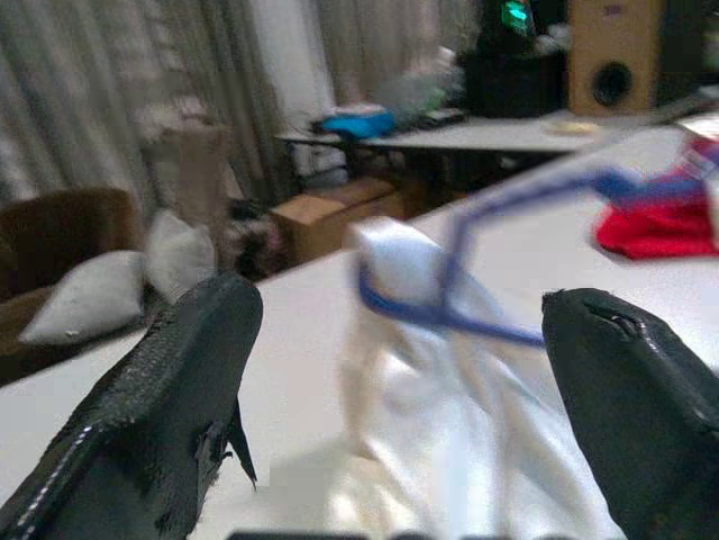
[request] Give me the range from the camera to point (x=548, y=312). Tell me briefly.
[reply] Approximately 97 mm.
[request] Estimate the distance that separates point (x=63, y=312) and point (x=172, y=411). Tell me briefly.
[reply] Straight line: 1118 mm.
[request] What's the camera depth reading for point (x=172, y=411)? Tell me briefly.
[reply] Maybe 63 mm.
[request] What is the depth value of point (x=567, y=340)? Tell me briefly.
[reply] It's 89 mm away.
